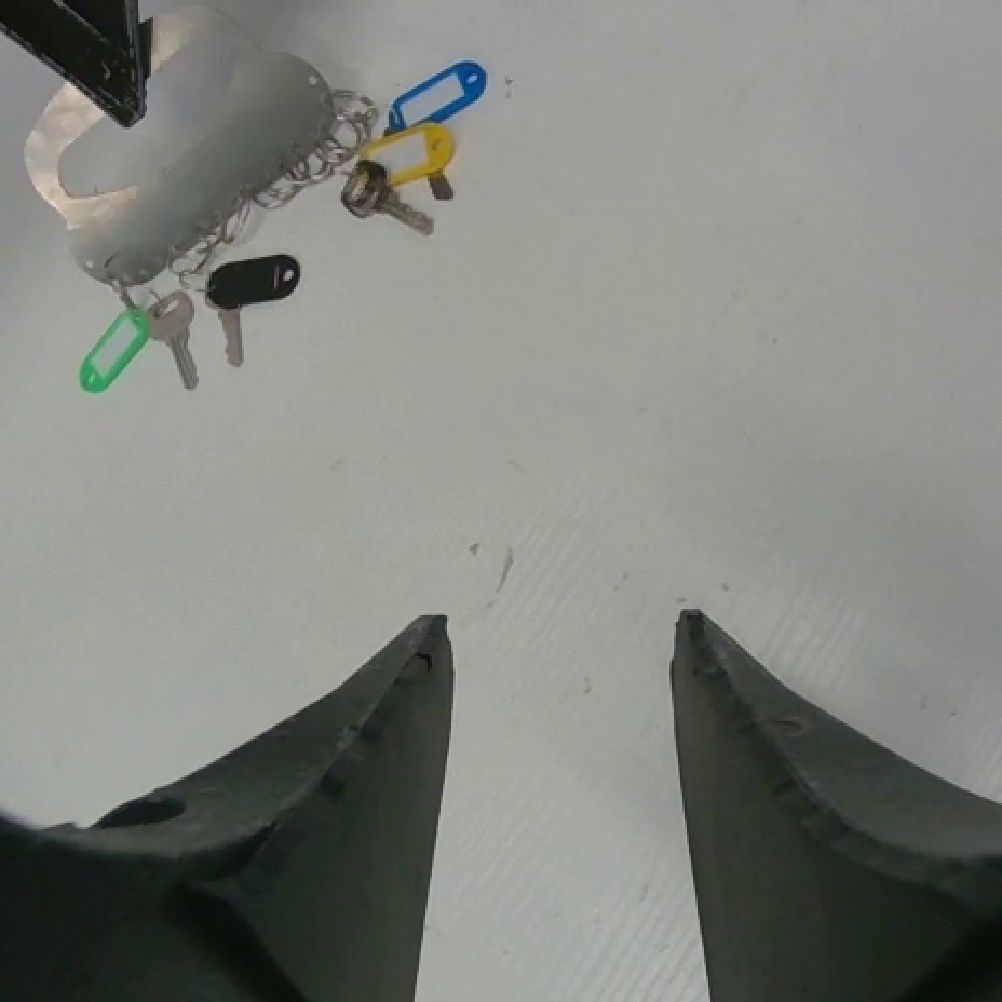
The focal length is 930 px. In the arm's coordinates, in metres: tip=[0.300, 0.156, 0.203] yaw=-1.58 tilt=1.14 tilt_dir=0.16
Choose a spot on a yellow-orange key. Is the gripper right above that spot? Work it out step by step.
Yellow-orange key: at (411, 152)
Going straight down, the gripper lands at: (758, 693)
Offset right in the picture ≈ -0.144 m
Offset up in the picture ≈ 0.245 m
Picture right, in the arm's axes = (cos(yaw), sin(yaw)) = (cos(-1.58), sin(-1.58)) = (-0.009, -1.000)
Picture up, in the arm's axes = (-sin(yaw), cos(yaw)) = (1.000, -0.009)
Move = offset right · picture right + offset up · picture up = -0.144 · (-0.009, -1.000) + 0.245 · (1.000, -0.009) = (0.246, 0.142) m
Target = tip + move = (0.300, 0.156) + (0.246, 0.142) = (0.546, 0.298) m
Distance to move = √(0.246² + 0.142²) = 0.284 m
Lined up (within 0.02 m)? 0.284 ≥ 0.02, so no
